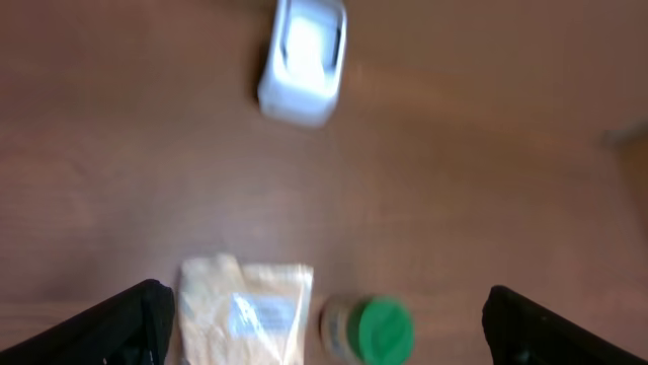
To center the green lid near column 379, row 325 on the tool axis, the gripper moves 5.1 centimeters right and 18.3 centimeters down.
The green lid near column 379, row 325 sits 24.0 centimeters from the gripper's fingertips.
